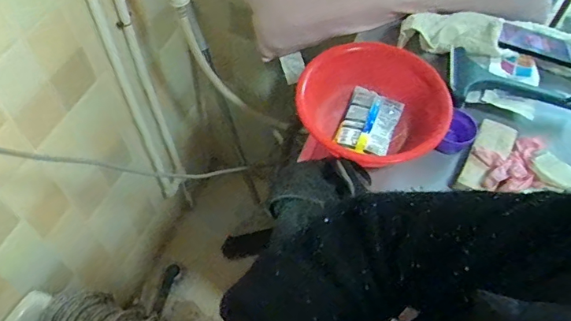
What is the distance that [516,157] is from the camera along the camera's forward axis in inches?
30.29

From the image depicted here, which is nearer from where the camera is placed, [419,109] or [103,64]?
[419,109]

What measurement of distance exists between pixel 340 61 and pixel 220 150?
0.86 m

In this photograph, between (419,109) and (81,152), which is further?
(81,152)

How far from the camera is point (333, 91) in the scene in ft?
2.83

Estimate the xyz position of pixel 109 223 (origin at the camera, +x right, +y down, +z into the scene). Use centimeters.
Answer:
(-49.3, 17.7, 134.0)

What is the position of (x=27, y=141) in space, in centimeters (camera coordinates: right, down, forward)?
(-48.0, -3.5, 88.7)

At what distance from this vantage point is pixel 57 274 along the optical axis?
1.20 metres

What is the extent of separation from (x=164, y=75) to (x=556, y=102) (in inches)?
38.03

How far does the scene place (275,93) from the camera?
1.33m

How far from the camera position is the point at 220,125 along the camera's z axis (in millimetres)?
1626

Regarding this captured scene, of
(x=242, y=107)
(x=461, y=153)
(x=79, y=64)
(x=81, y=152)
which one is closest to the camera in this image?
(x=461, y=153)

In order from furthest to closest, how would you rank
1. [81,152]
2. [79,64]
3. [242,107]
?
[242,107], [81,152], [79,64]

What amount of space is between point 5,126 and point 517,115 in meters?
0.90

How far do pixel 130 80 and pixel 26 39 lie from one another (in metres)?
0.35

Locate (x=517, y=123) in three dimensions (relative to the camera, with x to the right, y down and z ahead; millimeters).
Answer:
(412, -66, 848)

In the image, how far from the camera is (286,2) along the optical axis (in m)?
0.98

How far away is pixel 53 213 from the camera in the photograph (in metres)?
1.06

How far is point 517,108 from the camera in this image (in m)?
0.84

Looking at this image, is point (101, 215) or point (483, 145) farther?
point (101, 215)

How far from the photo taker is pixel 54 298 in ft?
3.53

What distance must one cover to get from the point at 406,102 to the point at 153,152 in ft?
2.64

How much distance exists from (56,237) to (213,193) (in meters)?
0.64
